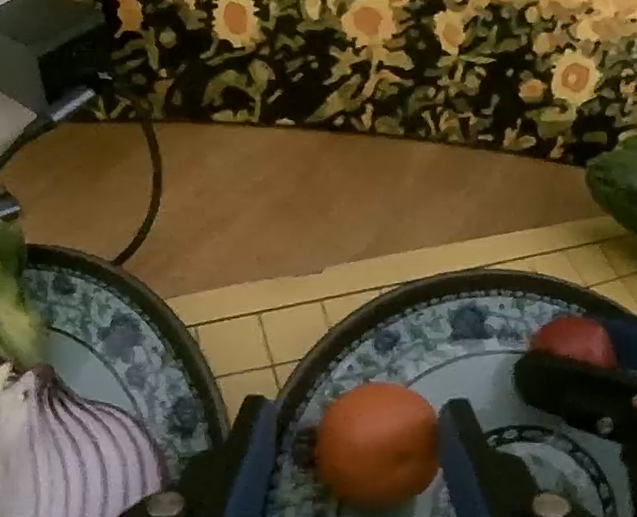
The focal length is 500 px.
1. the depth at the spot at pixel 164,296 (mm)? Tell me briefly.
It's roughly 185 millimeters from the lens.
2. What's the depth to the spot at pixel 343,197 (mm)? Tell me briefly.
Maybe 230 millimeters.
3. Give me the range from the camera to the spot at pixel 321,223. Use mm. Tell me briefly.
Approximately 218 millimeters.
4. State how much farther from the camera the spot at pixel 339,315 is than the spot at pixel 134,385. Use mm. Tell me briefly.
Approximately 32 millimeters.
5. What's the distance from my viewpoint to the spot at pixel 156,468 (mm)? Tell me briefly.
95 millimeters or so.
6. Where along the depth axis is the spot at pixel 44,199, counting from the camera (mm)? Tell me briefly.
216 millimeters.
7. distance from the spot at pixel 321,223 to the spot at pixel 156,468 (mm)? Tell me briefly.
I'd say 141 millimeters.
